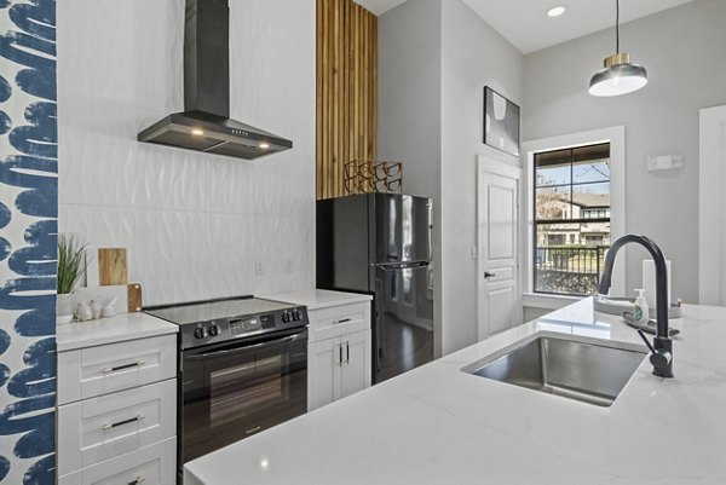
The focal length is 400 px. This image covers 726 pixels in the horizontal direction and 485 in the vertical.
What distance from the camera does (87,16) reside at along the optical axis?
207 cm

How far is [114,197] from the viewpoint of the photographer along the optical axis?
2.16 m

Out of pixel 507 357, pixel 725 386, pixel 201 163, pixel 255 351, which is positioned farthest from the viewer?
pixel 201 163

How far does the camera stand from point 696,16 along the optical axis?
12.0 feet

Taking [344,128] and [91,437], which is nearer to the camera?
[91,437]

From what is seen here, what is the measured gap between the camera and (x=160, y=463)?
67.9 inches

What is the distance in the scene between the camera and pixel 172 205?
7.84 feet

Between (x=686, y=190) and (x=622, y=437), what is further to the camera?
(x=686, y=190)

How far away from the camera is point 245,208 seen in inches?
108

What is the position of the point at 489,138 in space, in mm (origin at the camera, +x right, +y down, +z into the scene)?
(1293, -1064, 4090)

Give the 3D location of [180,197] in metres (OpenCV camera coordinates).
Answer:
(-1.11, -0.27, 2.43)

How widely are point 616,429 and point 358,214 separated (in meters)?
2.21

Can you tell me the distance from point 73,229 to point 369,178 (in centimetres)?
209

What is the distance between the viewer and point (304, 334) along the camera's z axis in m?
2.26

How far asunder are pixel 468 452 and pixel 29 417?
160 cm

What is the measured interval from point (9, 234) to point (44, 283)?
0.21 meters

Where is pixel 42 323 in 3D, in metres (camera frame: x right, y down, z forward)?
(-1.18, 0.30, 1.47)

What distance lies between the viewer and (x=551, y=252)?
4.68 metres

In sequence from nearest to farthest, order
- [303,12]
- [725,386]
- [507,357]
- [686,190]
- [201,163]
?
1. [725,386]
2. [507,357]
3. [201,163]
4. [303,12]
5. [686,190]

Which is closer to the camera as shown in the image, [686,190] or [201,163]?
[201,163]

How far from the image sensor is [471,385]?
102 centimetres

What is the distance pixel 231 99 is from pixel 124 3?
29.0 inches

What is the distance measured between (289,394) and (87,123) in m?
1.77
